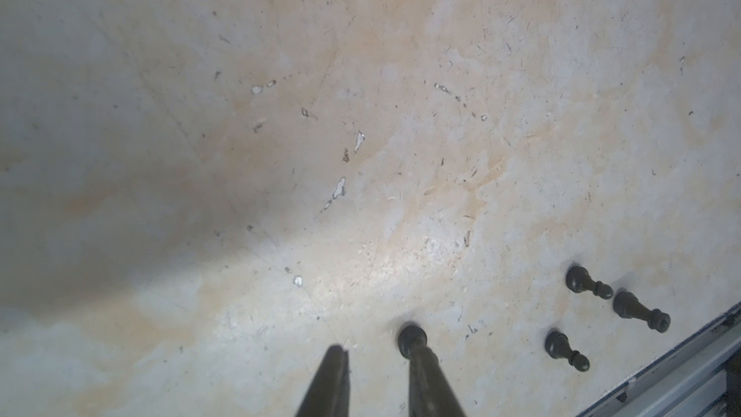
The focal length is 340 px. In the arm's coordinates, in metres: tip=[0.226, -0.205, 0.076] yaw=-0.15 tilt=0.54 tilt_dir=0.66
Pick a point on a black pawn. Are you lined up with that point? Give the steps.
Black pawn: at (556, 344)
Spot straight below the gripper: (312, 268)
Error right in the image ≈ 0.149 m
Error up in the image ≈ -0.067 m
Image right, in the arm's axes = (cos(yaw), sin(yaw)) = (cos(-0.15), sin(-0.15)) = (0.989, -0.149)
Image up, in the arm's axes = (-sin(yaw), cos(yaw)) = (0.149, 0.989)
Move = error right × image right + error up × image up = 0.149 × (0.989, -0.149) + (-0.067) × (0.149, 0.989) = (0.137, -0.088) m
Target = tip + move = (0.226, -0.205) + (0.137, -0.088) = (0.363, -0.293) m
Length of the move = √(0.137² + (-0.088)²) = 0.163 m
Lined up (within 0.02 m)? 0.163 ≥ 0.02, so no
